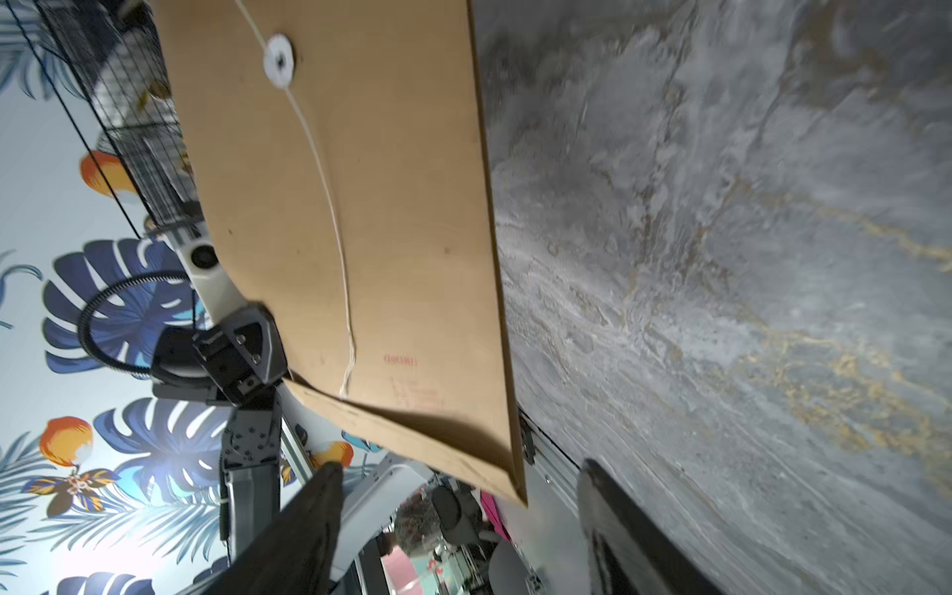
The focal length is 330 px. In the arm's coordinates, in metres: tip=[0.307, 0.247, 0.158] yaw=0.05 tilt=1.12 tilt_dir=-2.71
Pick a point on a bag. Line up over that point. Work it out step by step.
Bag: at (361, 231)
Going straight down, the gripper lands at: (777, 292)
Gap right in the picture ≈ -0.120 m
Gap up in the picture ≈ 0.001 m
Picture right, in the arm's axes = (cos(yaw), sin(yaw)) = (cos(0.05), sin(0.05)) = (0.999, 0.050)
Picture up, in the arm's axes = (-sin(yaw), cos(yaw)) = (-0.050, 0.999)
Move = gap right × picture right + gap up × picture up = -0.120 × (0.999, 0.050) + 0.001 × (-0.050, 0.999) = (-0.120, -0.005) m
Target = tip + move = (0.307, 0.247) + (-0.120, -0.005) = (0.187, 0.242) m
Distance to move = √((-0.120)² + (-0.005)²) = 0.120 m
Lined up before the move (within 0.02 m)? 0.120 ≥ 0.02, so no
